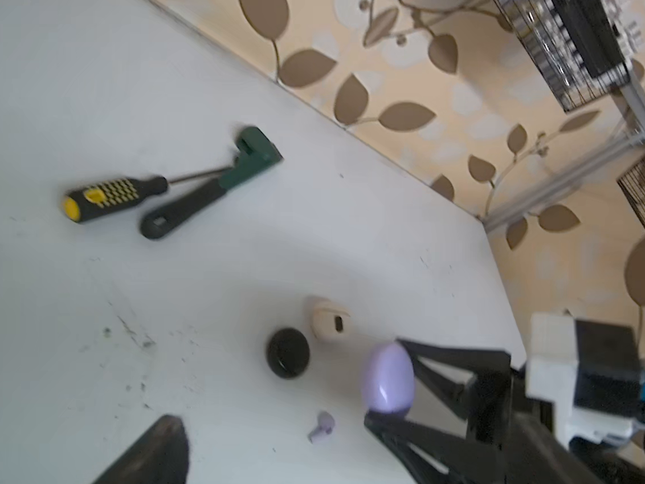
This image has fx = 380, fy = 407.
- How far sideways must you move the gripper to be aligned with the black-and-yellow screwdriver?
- 20.1 centimetres left
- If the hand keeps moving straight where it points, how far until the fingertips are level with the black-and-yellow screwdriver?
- 25.0 centimetres
